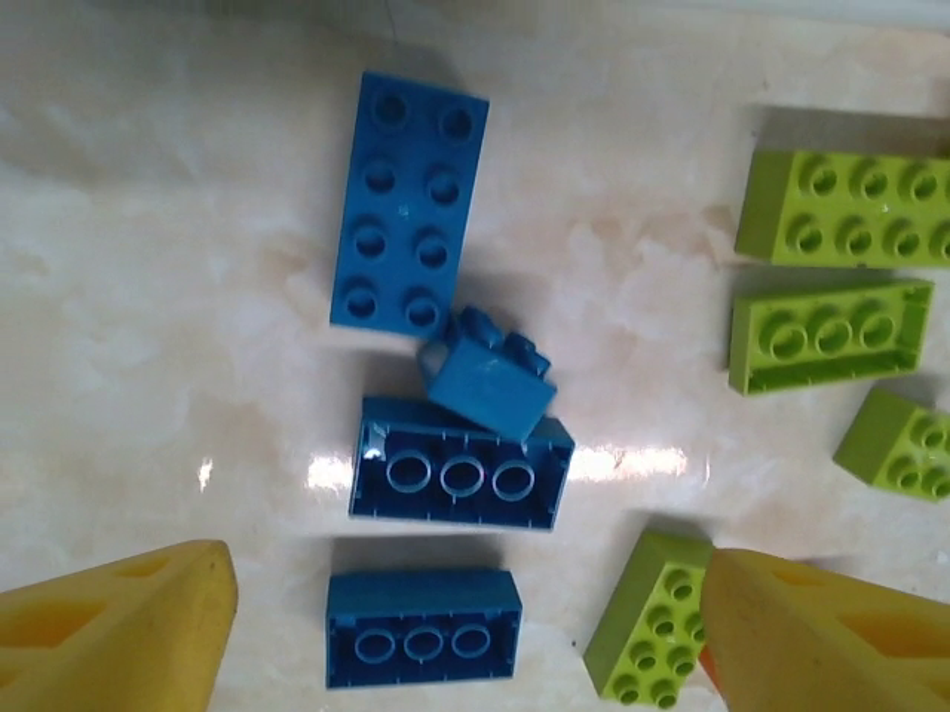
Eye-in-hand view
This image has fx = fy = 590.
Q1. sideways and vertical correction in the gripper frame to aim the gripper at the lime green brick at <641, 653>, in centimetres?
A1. Right: 6.2 cm, down: 11.4 cm.

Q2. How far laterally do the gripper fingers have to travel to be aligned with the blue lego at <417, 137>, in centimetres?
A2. Left: 1.3 cm.

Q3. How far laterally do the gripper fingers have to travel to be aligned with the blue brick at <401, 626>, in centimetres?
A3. Left: 2.2 cm.

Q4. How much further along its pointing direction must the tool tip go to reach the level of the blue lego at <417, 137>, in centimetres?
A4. About 8.4 cm.

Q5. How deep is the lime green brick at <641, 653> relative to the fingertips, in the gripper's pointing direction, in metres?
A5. About 0.072 m.

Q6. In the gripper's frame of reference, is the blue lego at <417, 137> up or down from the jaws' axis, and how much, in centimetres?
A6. Up: 5.9 cm.

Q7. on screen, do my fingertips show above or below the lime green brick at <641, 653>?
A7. Above.

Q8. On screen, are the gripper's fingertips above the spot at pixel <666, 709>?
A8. Yes.

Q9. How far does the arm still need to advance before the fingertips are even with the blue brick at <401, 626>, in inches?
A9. About 2.6 in.

